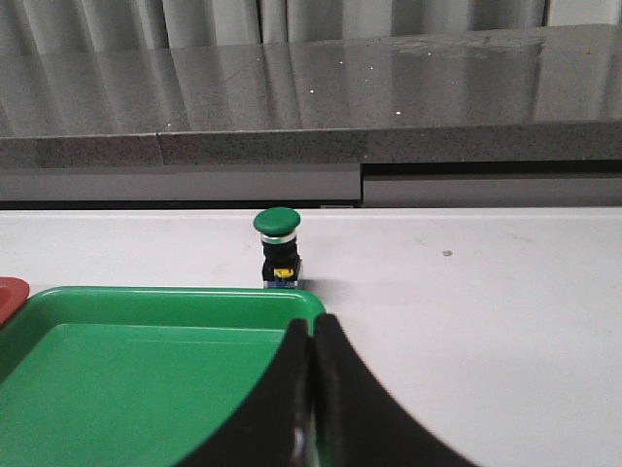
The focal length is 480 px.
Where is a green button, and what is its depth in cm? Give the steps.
Pixel: (275, 221)
Edges: (254, 221), (299, 221)
Apparent span = 299 - 254 = 45 px
Real span ≈ 3.7 cm
Distance from the camera = focal length * real span / apparent span = 480 * 3.7 / 45 = 39.5 cm
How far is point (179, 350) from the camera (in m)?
0.371
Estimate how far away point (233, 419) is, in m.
0.073
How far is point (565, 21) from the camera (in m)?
1.013
